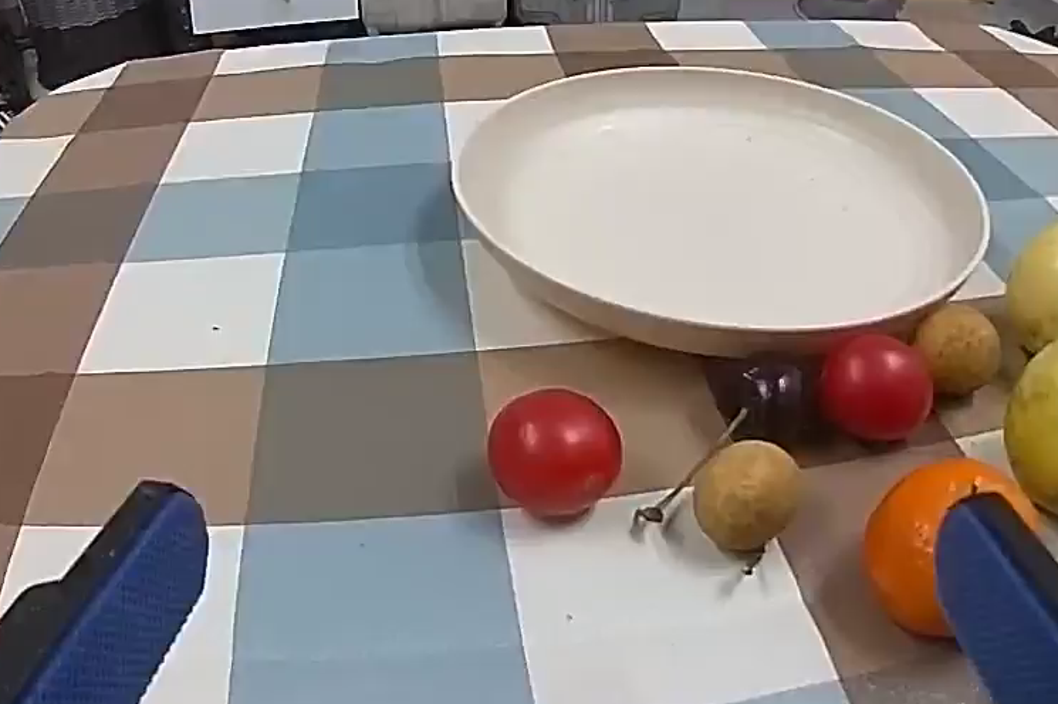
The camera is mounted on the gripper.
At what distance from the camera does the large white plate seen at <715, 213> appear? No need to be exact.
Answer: 34 centimetres
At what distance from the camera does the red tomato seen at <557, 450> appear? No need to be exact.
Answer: 20 centimetres
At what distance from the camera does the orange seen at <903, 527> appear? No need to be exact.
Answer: 18 centimetres
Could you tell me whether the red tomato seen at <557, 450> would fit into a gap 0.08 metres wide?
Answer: yep
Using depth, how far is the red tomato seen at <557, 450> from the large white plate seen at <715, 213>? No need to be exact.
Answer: 16 centimetres
